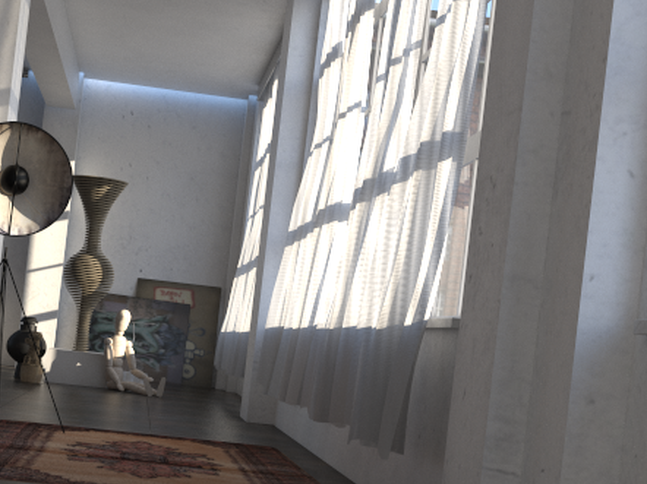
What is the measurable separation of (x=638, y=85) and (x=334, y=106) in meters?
6.04

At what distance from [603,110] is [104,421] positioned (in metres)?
6.14

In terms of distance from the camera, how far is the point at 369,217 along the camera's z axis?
21.6ft

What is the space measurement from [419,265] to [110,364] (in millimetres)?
9065

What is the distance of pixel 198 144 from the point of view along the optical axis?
17915 mm

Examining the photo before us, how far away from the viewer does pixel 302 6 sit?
1126cm

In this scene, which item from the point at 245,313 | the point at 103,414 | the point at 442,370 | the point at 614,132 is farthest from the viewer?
the point at 245,313

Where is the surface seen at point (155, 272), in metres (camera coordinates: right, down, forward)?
(-2.30, 0.42, 17.71)

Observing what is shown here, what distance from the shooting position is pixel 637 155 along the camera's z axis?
12.2ft

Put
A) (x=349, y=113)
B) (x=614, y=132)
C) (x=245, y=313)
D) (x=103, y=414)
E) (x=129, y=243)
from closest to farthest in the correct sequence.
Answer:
(x=614, y=132)
(x=349, y=113)
(x=103, y=414)
(x=245, y=313)
(x=129, y=243)

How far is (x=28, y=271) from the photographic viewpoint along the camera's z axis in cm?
1710

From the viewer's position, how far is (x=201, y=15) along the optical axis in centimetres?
1352

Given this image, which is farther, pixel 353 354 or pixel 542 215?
pixel 353 354

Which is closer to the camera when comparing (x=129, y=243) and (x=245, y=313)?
(x=245, y=313)

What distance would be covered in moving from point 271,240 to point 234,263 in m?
6.47

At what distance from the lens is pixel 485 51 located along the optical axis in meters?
5.68

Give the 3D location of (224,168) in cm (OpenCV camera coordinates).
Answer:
(-136, -100, 1794)

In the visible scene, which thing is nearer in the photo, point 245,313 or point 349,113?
point 349,113

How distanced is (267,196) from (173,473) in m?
5.54

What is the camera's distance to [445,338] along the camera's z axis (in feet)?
17.1

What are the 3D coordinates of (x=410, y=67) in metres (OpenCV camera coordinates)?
(0.43, -0.86, 6.54)

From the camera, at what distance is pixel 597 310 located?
3.68 metres

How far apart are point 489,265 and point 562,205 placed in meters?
0.37
